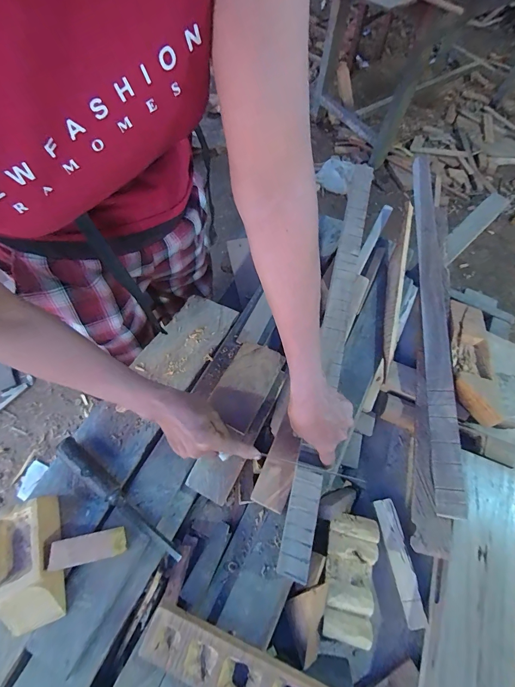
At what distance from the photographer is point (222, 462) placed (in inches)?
18.98

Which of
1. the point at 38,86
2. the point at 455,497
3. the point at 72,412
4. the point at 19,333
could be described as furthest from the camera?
the point at 72,412

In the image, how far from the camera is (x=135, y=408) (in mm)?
411

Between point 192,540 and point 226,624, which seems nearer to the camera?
point 226,624

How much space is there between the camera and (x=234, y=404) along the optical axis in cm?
49.9

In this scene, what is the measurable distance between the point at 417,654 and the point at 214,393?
46.2 cm

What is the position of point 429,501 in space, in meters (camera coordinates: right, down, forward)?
(0.260, 0.237, 0.480)

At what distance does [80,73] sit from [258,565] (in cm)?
54.3

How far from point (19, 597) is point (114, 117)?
54.0cm

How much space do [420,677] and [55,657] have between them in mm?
467

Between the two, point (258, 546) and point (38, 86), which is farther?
point (258, 546)

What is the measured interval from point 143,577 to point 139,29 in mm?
575

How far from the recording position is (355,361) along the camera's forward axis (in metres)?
0.578

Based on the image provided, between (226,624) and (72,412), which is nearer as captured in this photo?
(226,624)

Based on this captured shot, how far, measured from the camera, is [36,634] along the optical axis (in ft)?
1.351

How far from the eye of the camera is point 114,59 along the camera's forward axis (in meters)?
0.190

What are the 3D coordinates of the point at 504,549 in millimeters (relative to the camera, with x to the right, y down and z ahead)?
(362, 302, 466)

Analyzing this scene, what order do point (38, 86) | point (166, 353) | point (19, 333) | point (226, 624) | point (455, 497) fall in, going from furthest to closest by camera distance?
point (166, 353) > point (455, 497) > point (226, 624) > point (19, 333) > point (38, 86)

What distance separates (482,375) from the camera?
554mm

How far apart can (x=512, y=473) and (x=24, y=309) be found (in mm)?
732

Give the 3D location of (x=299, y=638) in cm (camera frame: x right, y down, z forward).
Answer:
(5.5, 39.1, 42.2)

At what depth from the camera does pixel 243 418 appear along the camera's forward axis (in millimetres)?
492

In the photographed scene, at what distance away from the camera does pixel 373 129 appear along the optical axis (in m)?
1.831
